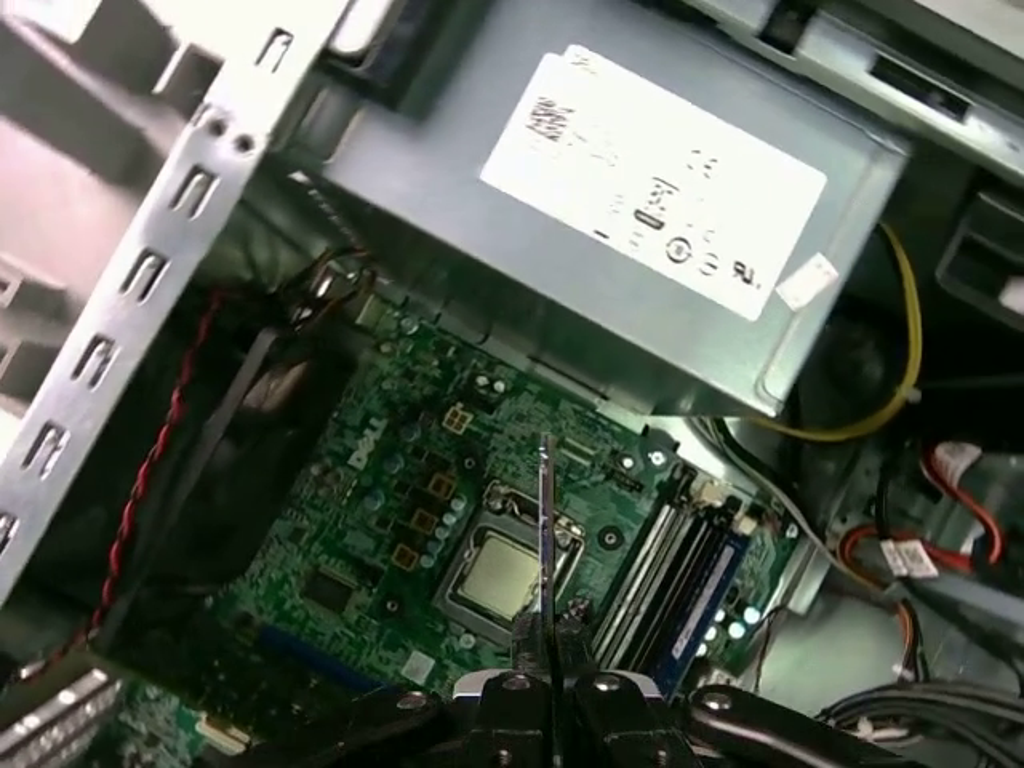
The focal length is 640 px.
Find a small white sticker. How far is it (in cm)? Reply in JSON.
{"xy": [816, 276], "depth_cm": 16.0}
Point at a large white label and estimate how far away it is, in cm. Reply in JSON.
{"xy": [602, 151], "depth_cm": 16.0}
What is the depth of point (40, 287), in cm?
29.4
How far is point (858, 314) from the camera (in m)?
0.312
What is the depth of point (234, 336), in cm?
15.9
